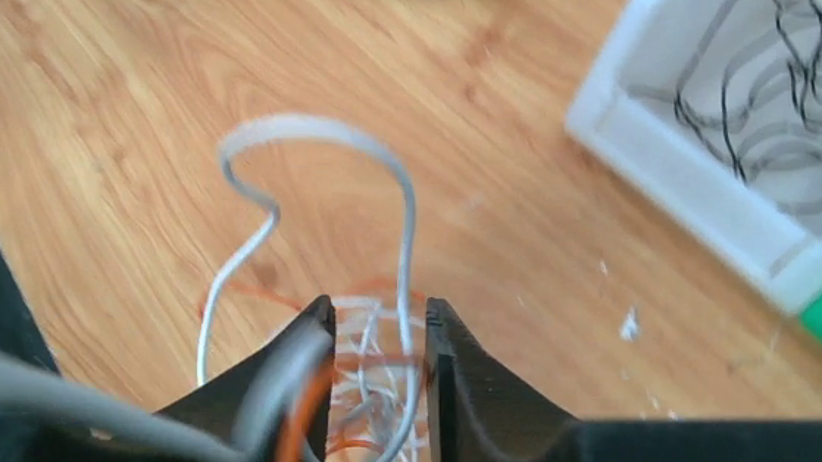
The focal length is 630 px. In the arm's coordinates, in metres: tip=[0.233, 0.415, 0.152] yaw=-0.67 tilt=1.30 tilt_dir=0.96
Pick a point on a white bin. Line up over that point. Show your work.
White bin: pixel (787, 239)
Spot straight below the gripper: (464, 408)
Offset right in the image ≈ 0.126 m
Offset up in the image ≈ 0.049 m
Image right, in the arm's axes = (cos(yaw), sin(yaw)) = (cos(-0.67), sin(-0.67)) = (0.784, -0.621)
Image up, in the arm's axes = (-sin(yaw), cos(yaw)) = (0.621, 0.784)
Move = offset right · image right + offset up · image up = 0.126 · (0.784, -0.621) + 0.049 · (0.621, 0.784) = (0.129, -0.040) m
New position = tip + move = (0.233, 0.415) + (0.129, -0.040) = (0.362, 0.375) m
Length of the move = √(0.129² + (-0.040)²) = 0.135 m
Lined up before the move (within 0.02 m)? 0.135 ≥ 0.02, so no
